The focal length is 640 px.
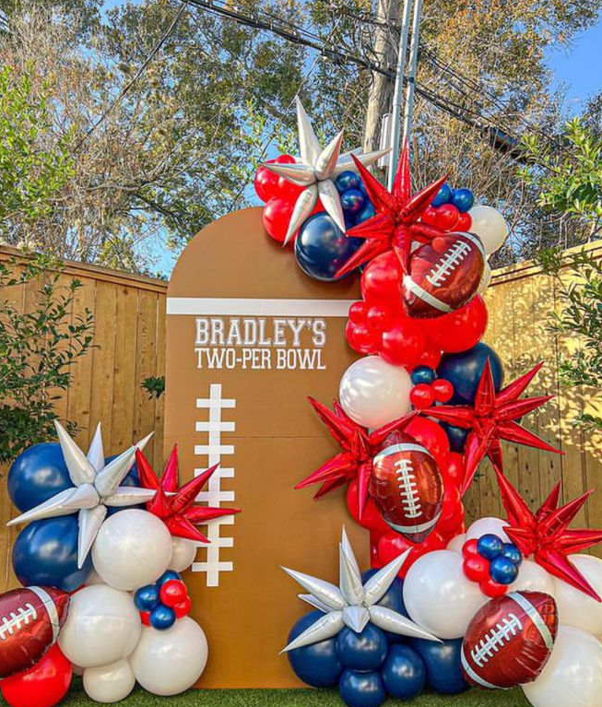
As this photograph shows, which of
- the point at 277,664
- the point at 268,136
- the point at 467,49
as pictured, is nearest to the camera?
the point at 277,664

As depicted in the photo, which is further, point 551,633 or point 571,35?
point 571,35

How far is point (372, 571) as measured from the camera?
9.05ft

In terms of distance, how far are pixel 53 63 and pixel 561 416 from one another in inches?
319

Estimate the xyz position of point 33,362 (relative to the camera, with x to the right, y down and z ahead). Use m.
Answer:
(-1.50, 0.05, 3.61)

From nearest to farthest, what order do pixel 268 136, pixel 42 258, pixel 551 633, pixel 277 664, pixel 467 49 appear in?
pixel 551 633 < pixel 277 664 < pixel 42 258 < pixel 268 136 < pixel 467 49

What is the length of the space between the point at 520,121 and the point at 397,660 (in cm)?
853

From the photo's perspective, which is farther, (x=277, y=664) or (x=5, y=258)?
(x=5, y=258)

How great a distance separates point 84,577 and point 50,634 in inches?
9.7

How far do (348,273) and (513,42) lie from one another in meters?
8.63

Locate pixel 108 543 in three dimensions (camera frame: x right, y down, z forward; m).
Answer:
(-0.74, 0.73, 2.48)

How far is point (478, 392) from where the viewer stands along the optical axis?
2.73 meters

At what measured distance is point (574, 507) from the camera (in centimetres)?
253

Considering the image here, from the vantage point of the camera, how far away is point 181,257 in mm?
2994

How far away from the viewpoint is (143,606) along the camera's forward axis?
100 inches

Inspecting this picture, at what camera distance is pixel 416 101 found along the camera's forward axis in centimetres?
836

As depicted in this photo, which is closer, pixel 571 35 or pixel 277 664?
pixel 277 664

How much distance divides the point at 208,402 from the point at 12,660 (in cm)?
125

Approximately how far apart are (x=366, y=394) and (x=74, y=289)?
1890mm

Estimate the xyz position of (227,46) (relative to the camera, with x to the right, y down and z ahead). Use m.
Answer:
(-1.21, -5.04, 10.60)

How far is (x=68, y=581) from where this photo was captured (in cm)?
248

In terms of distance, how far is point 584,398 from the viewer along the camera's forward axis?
3690 millimetres

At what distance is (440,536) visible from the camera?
9.23ft
